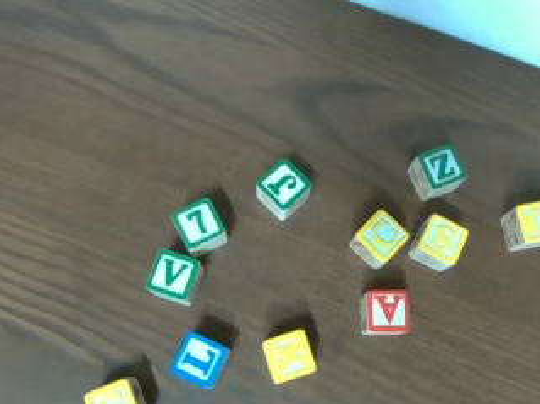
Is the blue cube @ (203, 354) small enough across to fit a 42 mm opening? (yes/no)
yes
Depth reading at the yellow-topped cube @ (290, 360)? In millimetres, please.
Its depth is about 375 mm.
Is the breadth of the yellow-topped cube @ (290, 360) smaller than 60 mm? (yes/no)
yes
